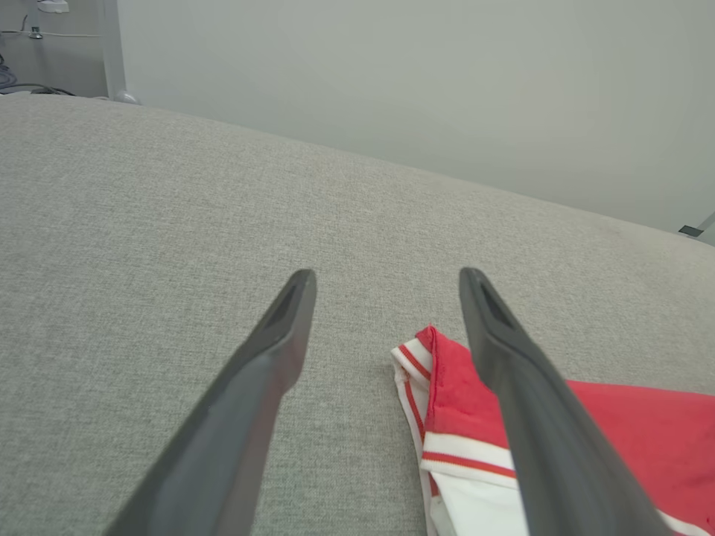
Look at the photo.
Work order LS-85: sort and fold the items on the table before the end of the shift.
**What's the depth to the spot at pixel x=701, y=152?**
0.635 m

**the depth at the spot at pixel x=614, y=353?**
0.274 m

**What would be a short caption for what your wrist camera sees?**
Gripper above folded fabric

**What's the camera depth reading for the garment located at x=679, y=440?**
0.230 m

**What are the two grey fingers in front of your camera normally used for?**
They are used to grasp and hold objects.

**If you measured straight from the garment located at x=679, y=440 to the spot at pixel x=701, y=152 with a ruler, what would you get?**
0.687 m

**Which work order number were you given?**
LS-85

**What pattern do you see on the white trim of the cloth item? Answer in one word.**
Stripes

